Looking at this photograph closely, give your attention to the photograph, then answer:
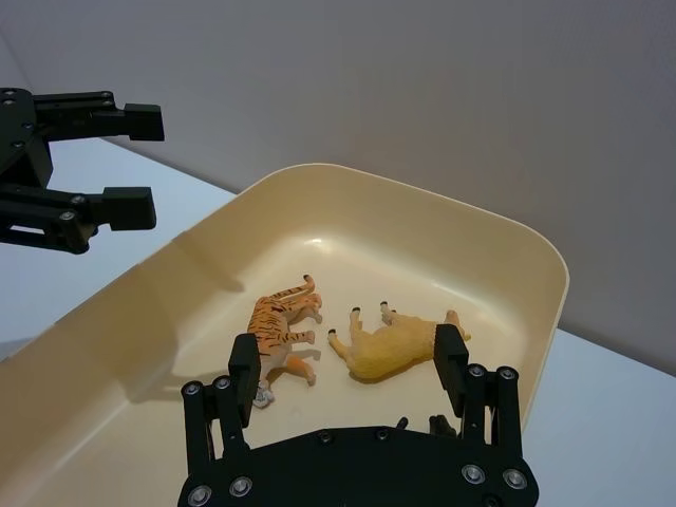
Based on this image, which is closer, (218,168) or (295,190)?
(295,190)

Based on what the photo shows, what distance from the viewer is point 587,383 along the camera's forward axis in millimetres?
288

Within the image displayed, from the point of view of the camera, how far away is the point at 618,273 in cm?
27.6

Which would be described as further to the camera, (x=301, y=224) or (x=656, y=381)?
(x=301, y=224)

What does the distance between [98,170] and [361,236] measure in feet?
1.214

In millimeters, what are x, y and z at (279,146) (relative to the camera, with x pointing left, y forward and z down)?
(55, 398, -103)

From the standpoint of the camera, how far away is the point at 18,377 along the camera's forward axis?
0.239m

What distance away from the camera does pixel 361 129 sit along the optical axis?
1.081 feet

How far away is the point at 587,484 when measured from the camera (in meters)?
0.243

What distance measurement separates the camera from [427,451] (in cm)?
11.1

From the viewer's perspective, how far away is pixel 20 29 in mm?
542

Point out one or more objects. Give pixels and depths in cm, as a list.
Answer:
- orange striped tiger (280, 329): 31.3 cm

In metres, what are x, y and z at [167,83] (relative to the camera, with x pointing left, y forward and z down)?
(0.178, 0.436, -0.180)

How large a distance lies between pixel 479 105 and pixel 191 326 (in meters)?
0.266

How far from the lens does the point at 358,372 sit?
292 mm

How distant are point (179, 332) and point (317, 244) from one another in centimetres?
14.7

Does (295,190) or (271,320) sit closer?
(271,320)

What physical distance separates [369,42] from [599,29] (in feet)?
0.446
